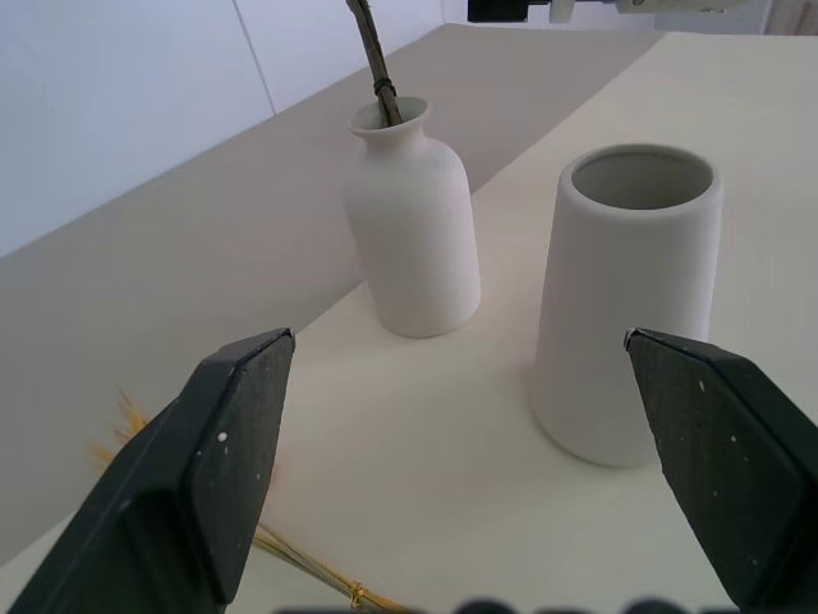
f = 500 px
Compute the depth of the bottle vase located at (x=412, y=232) in camera coordinates.
Answer:
28.2 centimetres
Quick check: the bottle vase located at (x=412, y=232) wider than 20 centimetres? Return a boolean.
Answer:
false
What's the as-the-crow-flies distance from the bottle vase located at (x=412, y=232) to the cone vase located at (x=628, y=308)?
Answer:
13.2 centimetres
